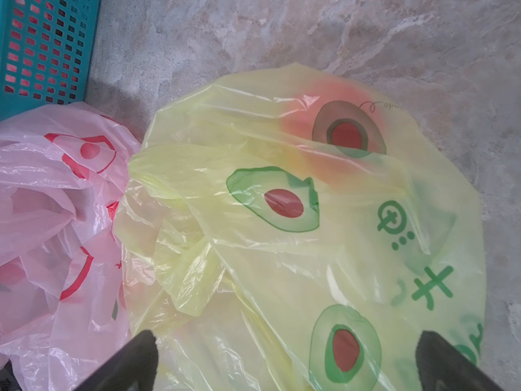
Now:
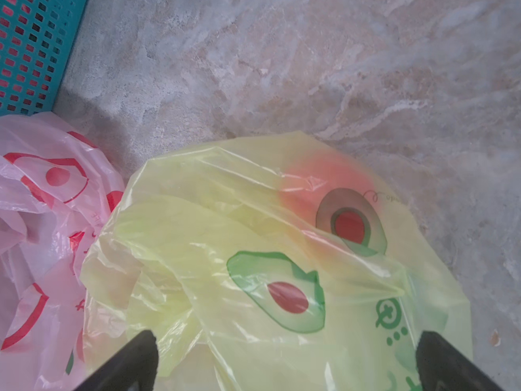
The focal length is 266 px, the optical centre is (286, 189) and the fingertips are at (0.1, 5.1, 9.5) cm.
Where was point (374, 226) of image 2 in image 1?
[371, 133]
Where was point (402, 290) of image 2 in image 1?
[402, 190]
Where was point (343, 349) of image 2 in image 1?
[340, 247]
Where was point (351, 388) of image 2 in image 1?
[355, 290]
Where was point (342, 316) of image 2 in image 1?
[338, 217]
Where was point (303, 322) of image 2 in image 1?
[299, 223]
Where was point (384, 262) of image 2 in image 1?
[380, 161]
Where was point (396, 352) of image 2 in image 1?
[403, 257]
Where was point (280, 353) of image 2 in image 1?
[280, 256]
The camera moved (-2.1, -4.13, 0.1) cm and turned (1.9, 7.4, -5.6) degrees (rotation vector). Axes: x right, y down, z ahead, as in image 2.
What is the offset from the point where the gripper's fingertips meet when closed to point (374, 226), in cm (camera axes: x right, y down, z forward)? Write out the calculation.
Match in image 1: (371, 133)
Lens distortion: small, but non-square pixels can throw off triangulation
Estimated depth ≈ 15.9 cm
Right of the camera = (x − centre x) × depth ÷ focal length = (374 − 286) × 15.9 ÷ 266 = 5.3 cm
Down from the camera = (y − centre y) × depth ÷ focal length = (226 − 189) × 15.9 ÷ 266 = 2.2 cm
From the fingertips = (right, down, depth) − fingertips = (5.3, 2.2, 15.9) − (0.1, 5.1, 9.5) = (5.2, -2.9, 6.4) cm
If I closed now, would that point be between the fingertips? no
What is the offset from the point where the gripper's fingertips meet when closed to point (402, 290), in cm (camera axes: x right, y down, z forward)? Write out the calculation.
Match in image 1: (402, 190)
Lens distortion: small, but non-square pixels can throw off triangulation
Estimated depth ≈ 14.3 cm
Right of the camera ≈ 6.2 cm
Down from the camera ≈ 5.1 cm
From the fingertips = (right, down, depth) − fingertips = (6.2, 5.1, 14.3) − (0.1, 5.1, 9.5) = (6.1, 0.0, 4.8) cm
If I closed now, would that point be between the fingertips? no
